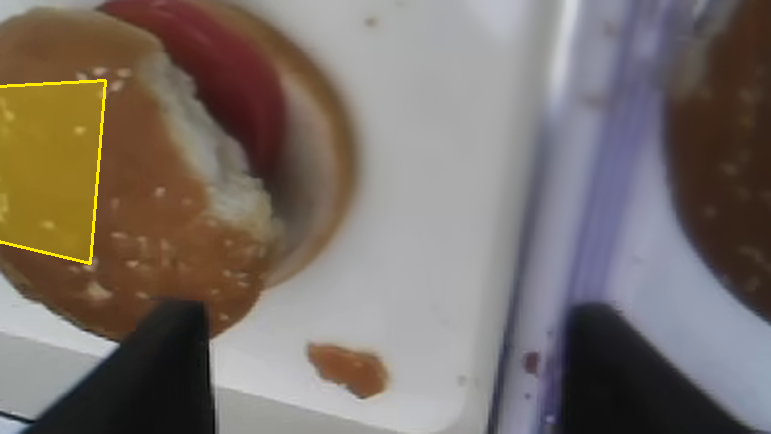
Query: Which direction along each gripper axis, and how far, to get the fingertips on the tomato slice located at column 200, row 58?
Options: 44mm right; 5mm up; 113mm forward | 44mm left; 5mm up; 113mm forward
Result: 44mm left; 5mm up; 113mm forward
